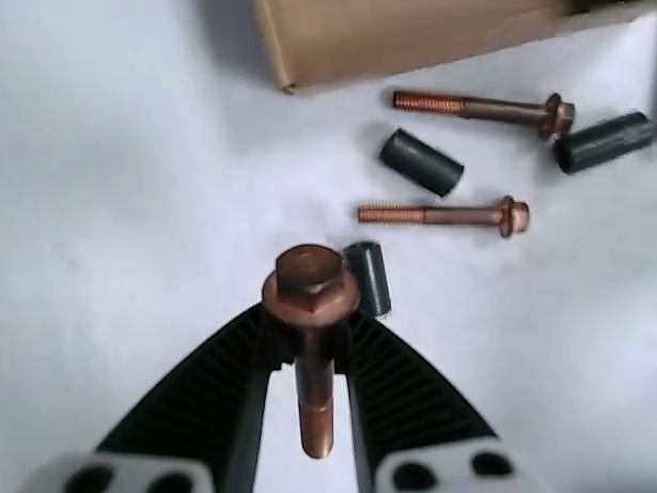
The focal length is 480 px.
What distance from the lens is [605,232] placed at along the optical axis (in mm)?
223

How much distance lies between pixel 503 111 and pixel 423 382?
0.140 meters

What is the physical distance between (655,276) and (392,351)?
7.14 inches

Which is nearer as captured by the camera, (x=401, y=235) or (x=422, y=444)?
(x=422, y=444)

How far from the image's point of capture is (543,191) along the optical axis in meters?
0.219

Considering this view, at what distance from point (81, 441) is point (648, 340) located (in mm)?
293

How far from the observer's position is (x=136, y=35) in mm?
207

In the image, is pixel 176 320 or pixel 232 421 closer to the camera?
pixel 232 421

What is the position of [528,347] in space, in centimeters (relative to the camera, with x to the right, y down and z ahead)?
(9.8, 4.9, 23.7)

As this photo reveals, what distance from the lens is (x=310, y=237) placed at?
0.227 meters

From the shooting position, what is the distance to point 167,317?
0.783 ft

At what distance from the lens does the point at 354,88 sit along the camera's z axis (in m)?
0.210

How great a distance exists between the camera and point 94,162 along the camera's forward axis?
0.221 meters

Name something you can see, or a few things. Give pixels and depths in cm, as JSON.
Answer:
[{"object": "copper bolt", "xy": [309, 291], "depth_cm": 11.1}, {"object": "cardboard box", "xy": [419, 30], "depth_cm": 20.3}]

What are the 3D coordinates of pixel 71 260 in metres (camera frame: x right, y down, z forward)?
(-0.123, 0.007, 0.233)

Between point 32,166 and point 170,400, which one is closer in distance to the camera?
point 170,400

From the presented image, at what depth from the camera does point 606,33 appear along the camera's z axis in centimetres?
20.2

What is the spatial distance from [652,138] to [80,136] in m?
0.246
